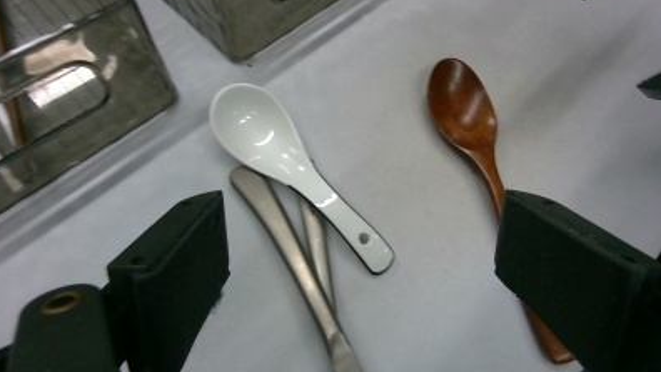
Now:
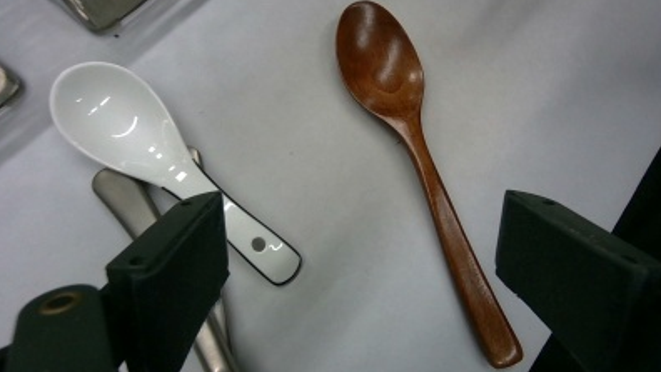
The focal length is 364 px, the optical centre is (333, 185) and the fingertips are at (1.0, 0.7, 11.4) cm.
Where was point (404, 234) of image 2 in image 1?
[477, 246]
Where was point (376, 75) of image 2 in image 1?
[458, 117]
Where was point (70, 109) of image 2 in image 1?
[226, 119]
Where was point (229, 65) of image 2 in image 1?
[338, 97]
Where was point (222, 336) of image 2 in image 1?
[333, 308]
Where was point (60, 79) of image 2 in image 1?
[220, 95]
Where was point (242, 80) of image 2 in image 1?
[348, 110]
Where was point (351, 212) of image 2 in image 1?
[434, 223]
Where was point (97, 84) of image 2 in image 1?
[246, 101]
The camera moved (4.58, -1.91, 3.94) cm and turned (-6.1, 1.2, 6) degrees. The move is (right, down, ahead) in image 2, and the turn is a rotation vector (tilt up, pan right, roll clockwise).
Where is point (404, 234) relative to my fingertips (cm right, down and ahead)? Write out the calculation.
Same point in image 1: (477, 246)
Lens distortion: small
Without the rotation = (477, 246) rotated by (6.1, -1.2, -6) degrees = (470, 192)
Shift in x = 470 - 404 = 66 px
Pixels from centre = 470 - 333 = 137 px
Depth = (focal length * move right - pixels from centre * move ahead) / shift = (364 * 4.58 - 137 * 3.94) / 66 = (1667.12 - 539.78) / 66 = 1127.34 / 66 = 17.1 cm
Right of the camera = (x - centre x) * depth / focal length = (404 - 333) * 17.1 / 364 = 3.3 cm
Down from the camera = (y - centre y) * depth / focal length = (234 - 185) * 17.1 / 364 = 2.3 cm
Offset = (right, down, depth) - fingertips = (3.3, 2.3, 17.1) - (1.0, 0.7, 11.4) = (2.3, 1.6, 5.7) cm
Would closing now pinch that exact spot? no
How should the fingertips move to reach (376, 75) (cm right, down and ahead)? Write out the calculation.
Same point in image 1: (458, 117)
Lens distortion: small
Without the rotation = (458, 117) rotated by (6.1, -1.2, -6) degrees = (443, 64)
Shift in x = 443 - 376 = 67 px
Pixels from centre = 443 - 333 = 110 px
Depth = (focal length * move right - pixels from centre * move ahead) / shift = (364 * 4.58 - 110 * 3.94) / 67 = (1667.12 - 433.4) / 67 = 1233.72 / 67 = 18.4 cm
Right of the camera = (x - centre x) * depth / focal length = (376 - 333) * 18.4 / 364 = 2.2 cm
Down from the camera = (y - centre y) * depth / focal length = (75 - 185) * 18.4 / 364 = -5.6 cm
Offset = (right, down, depth) - fingertips = (2.2, -5.6, 18.4) - (1.0, 0.7, 11.4) = (1.2, -6.3, 7.0) cm
Would closing now pinch that exact spot? no
